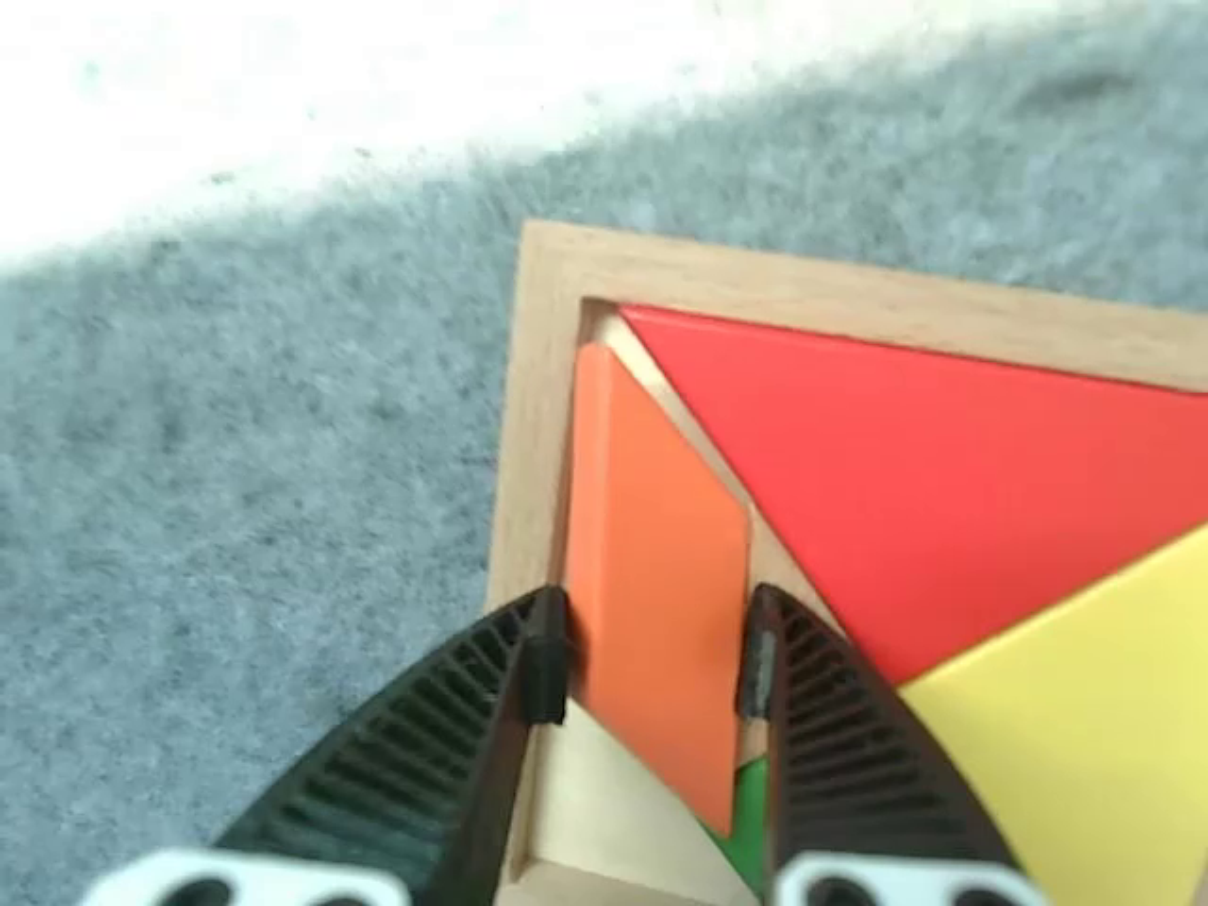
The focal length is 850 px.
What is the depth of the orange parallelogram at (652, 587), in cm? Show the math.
Physical size ≈ 2.7 cm
Edges: (563, 582), (745, 593)
Apparent size = √((745 − 563)² + (593 − 582)²) = 182 px
Depth = focal length × physical size / apparent size = 850 × 2.7 / 182 = 12.6 cm
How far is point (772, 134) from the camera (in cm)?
11.9
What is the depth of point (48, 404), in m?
0.154
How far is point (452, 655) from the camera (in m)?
0.106
